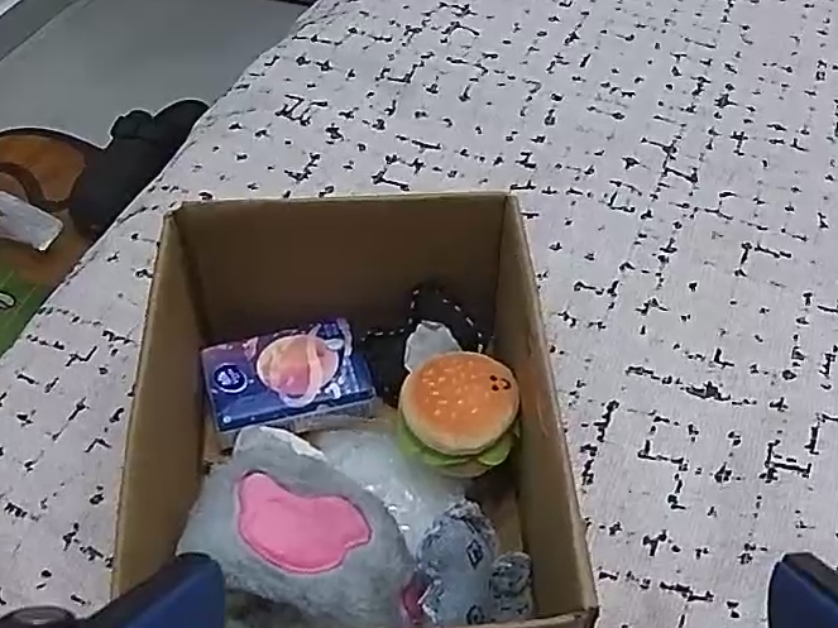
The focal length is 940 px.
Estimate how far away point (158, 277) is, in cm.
36.5
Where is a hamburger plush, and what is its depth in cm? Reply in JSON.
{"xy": [456, 407], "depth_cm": 37.8}
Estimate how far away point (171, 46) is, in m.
1.478
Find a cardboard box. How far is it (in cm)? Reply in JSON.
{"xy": [239, 265], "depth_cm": 41.6}
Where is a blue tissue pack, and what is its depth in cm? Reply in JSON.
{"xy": [309, 373], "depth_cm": 41.6}
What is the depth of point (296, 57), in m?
0.619
